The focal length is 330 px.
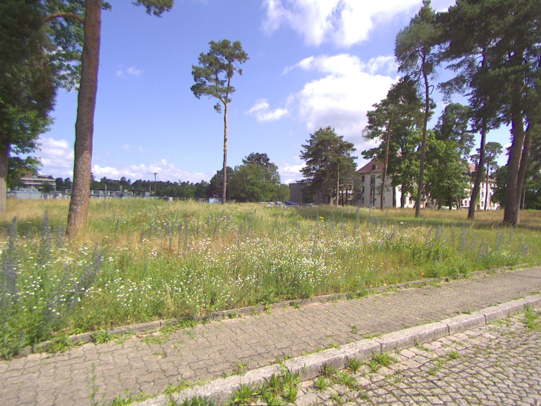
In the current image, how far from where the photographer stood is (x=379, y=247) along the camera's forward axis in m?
7.05

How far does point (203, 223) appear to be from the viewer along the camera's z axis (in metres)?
12.8

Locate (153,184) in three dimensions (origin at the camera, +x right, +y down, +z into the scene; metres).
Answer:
(-17.66, -2.64, 49.89)

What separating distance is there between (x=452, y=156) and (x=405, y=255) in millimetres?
70485

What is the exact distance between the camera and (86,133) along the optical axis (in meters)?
10.5

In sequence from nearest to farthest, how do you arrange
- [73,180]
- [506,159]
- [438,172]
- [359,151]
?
[73,180], [506,159], [359,151], [438,172]

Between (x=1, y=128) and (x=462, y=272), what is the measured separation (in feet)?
76.5

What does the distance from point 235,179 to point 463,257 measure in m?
72.5

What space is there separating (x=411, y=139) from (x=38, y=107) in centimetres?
5651

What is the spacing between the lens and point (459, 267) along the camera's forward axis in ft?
23.0

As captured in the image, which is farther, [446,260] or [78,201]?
[78,201]

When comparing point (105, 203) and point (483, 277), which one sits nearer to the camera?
point (483, 277)

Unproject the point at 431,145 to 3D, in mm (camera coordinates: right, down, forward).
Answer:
(30253, -10266, 63643)

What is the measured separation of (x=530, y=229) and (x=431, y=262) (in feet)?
45.0

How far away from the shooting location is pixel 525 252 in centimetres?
895

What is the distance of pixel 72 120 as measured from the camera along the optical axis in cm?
1027

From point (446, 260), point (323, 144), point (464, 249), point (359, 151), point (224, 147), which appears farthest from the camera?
point (359, 151)

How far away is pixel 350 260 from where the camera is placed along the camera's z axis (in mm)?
5973

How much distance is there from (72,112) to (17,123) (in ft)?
38.5

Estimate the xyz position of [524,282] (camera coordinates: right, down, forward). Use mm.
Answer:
(4750, 1436, 6360)

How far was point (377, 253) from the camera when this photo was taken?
6.63 meters

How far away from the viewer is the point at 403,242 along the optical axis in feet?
24.5

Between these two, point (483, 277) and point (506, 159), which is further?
point (506, 159)
